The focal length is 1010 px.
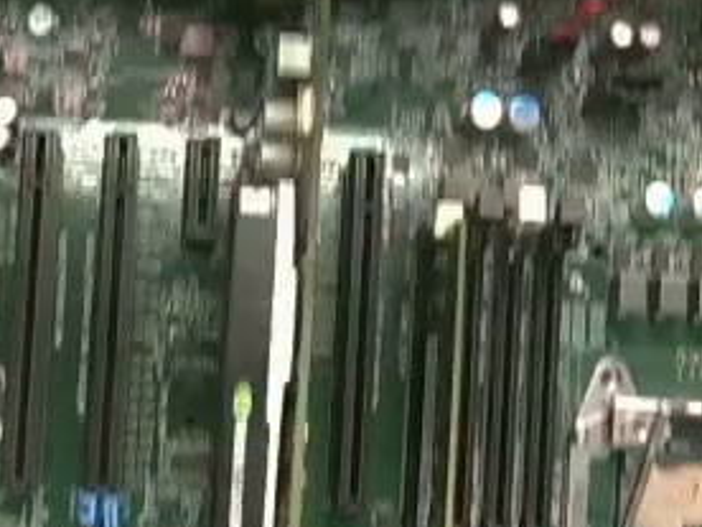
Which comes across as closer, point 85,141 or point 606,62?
point 85,141

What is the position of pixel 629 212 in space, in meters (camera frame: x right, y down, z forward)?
(0.071, -0.012, 0.277)

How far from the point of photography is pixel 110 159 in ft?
0.830

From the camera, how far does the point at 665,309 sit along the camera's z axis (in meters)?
0.269

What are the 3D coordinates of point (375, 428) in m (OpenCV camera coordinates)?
(0.006, 0.042, 0.255)

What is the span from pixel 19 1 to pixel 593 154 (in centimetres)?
15.4

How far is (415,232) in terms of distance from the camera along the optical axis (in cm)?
26.5

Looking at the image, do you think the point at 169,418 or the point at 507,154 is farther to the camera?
the point at 507,154

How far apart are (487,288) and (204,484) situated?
87 millimetres

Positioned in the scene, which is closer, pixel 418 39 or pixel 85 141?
pixel 85 141

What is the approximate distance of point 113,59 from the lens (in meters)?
0.259

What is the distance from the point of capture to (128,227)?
251 millimetres

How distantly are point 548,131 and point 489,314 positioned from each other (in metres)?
0.051

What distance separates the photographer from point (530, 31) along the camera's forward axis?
0.279m

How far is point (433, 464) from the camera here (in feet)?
0.832

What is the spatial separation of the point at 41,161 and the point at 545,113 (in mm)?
131

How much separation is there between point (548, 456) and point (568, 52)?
0.105 m

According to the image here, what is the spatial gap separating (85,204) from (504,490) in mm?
129

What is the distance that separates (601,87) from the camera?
0.921 feet

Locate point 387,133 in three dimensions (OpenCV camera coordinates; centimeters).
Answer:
(0.9, -3.3, 26.9)

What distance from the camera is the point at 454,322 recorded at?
0.245 m
